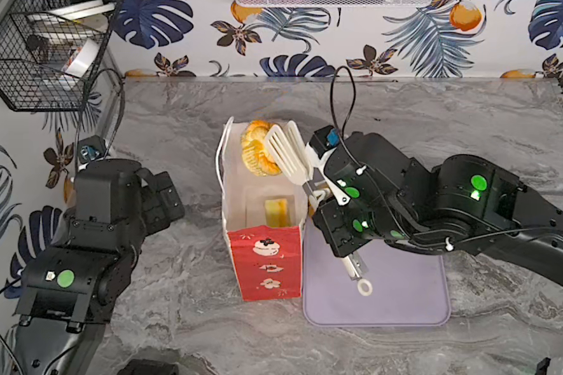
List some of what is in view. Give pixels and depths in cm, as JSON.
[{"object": "black wire basket", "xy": [44, 37], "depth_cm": 82.8}, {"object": "metal items in black basket", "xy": [66, 38], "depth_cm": 83.5}]
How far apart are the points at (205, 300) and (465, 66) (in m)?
0.843
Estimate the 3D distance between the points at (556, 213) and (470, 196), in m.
0.085
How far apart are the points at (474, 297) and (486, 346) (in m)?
0.086
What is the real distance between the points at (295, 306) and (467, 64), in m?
0.749
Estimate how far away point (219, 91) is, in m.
1.211
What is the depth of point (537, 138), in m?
1.123
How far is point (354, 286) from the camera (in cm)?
61.3
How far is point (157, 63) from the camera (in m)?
1.236
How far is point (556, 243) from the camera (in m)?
0.413
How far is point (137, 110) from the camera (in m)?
1.178
